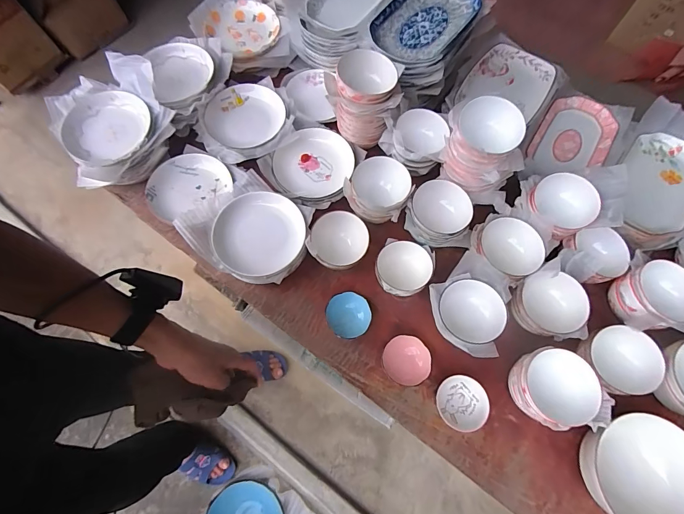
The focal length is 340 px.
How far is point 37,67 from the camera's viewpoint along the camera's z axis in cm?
151.3

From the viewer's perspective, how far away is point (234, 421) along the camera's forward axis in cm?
107.7

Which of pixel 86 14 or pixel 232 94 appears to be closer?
pixel 232 94

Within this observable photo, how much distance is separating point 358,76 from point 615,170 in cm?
57.9

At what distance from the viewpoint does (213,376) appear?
0.481m

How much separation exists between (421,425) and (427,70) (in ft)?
2.546

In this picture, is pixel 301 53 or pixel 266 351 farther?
pixel 266 351

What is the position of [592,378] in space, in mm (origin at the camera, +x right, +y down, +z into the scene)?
(426, 206, 582)

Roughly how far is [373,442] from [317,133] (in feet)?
3.136

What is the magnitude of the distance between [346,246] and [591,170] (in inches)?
21.17

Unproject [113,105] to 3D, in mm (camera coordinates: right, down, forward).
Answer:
(-557, -369, 834)

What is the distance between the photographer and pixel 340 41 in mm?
874

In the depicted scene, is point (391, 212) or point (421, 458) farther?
point (421, 458)

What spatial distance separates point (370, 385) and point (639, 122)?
0.903 m

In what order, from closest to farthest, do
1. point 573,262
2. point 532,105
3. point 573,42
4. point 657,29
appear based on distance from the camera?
point 573,262, point 532,105, point 657,29, point 573,42

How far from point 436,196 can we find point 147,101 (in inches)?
27.71

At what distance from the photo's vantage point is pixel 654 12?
4.973ft

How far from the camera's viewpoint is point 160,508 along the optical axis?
1027 mm

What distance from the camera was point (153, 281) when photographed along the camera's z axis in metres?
0.438

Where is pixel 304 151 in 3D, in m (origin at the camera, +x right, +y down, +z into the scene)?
(-0.095, -0.269, 0.869)

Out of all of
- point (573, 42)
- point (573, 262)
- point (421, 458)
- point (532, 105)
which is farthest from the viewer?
point (573, 42)

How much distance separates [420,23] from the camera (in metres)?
0.857

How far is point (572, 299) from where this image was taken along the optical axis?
2.195 ft
